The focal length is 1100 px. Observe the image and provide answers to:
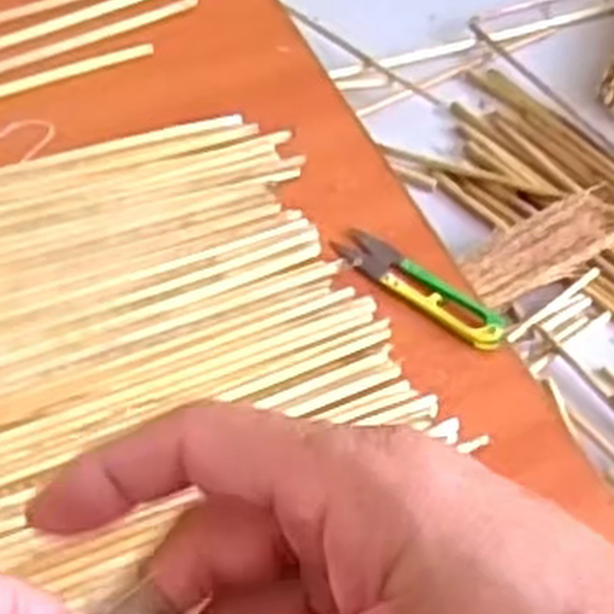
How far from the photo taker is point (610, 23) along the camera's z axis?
1145 mm

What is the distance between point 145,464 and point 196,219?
0.46 m

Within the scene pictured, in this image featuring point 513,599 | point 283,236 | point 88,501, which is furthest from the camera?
point 283,236

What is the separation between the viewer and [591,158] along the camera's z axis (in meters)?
1.04

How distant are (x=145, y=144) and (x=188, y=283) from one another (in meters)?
0.12

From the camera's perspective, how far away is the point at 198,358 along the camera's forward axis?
2.051ft

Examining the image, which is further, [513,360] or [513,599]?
[513,360]

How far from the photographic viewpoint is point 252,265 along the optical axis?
66.5cm

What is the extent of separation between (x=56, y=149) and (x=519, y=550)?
0.58m

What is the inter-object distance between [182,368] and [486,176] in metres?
0.51

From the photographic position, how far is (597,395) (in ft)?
2.94

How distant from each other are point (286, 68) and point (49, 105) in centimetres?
16.2

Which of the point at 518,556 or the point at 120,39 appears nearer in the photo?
the point at 518,556

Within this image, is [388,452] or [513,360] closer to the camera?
[388,452]

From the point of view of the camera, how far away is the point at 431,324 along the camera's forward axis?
25.18 inches

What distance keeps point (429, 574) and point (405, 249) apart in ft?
1.58

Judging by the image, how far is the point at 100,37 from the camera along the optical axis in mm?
796

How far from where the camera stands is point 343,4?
1198mm

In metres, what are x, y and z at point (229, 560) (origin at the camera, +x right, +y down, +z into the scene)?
(-0.017, 0.057, 0.246)

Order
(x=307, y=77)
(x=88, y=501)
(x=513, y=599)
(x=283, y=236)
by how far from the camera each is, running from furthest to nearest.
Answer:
(x=307, y=77) > (x=283, y=236) > (x=88, y=501) > (x=513, y=599)

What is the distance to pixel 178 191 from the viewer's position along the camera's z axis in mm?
697

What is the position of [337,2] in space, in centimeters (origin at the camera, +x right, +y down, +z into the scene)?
(3.3, -32.5, 120.0)

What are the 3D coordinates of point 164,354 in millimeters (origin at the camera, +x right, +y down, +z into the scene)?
(-80, 27, 627)
